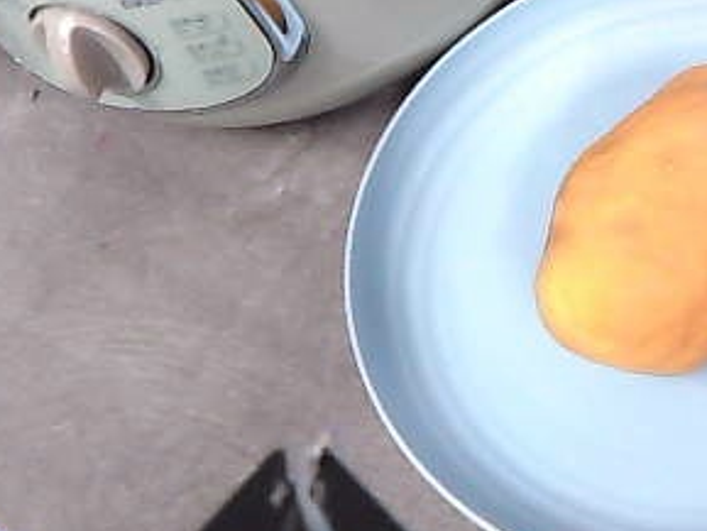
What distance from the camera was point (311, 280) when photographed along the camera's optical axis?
380 millimetres

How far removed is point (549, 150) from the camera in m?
0.364

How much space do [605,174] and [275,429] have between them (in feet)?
0.452

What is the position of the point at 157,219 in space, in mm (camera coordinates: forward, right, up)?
(412, -74, 18)

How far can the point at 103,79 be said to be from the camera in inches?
13.51

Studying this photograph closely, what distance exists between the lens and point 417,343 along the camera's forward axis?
34.7cm

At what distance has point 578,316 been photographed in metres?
0.292

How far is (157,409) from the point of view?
379mm

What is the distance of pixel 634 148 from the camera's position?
0.970ft

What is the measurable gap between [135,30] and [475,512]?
0.172 m

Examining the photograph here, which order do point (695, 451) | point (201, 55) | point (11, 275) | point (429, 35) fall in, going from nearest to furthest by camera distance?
point (695, 451), point (201, 55), point (429, 35), point (11, 275)

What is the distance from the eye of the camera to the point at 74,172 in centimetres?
43.4

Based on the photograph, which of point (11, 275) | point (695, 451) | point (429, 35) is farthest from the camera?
point (11, 275)

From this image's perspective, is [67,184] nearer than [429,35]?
No

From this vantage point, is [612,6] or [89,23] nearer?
[89,23]

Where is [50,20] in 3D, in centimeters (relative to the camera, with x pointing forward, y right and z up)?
(32.9, -9.1, 7.4)

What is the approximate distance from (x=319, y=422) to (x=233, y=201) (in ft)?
0.306

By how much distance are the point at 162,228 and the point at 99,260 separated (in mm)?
28

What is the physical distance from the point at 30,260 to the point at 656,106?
244 millimetres

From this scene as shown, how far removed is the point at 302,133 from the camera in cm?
40.5

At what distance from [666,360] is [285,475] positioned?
0.194 meters

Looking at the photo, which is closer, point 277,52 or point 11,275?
point 277,52

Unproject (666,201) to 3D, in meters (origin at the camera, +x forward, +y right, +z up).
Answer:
(0.286, 0.080, 0.016)
